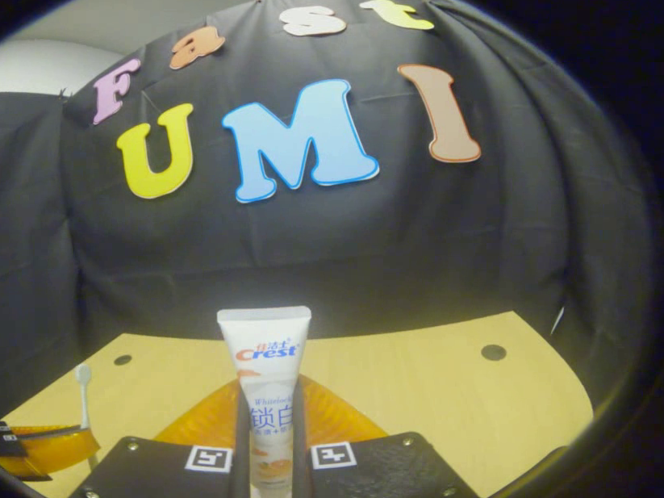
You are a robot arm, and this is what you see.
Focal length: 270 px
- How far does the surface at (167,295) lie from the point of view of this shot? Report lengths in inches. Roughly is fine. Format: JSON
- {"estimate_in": 25}
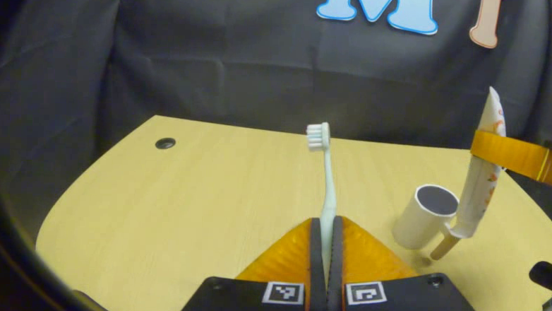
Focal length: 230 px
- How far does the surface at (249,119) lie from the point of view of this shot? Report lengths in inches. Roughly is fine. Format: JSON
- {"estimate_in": 31}
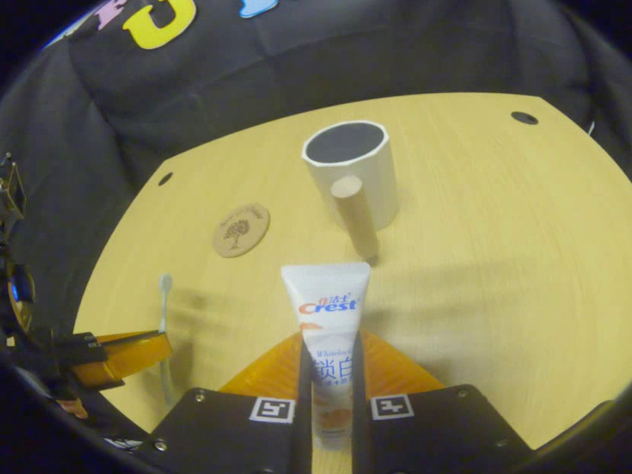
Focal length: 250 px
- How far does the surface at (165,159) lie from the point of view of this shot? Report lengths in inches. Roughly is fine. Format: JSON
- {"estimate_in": 28}
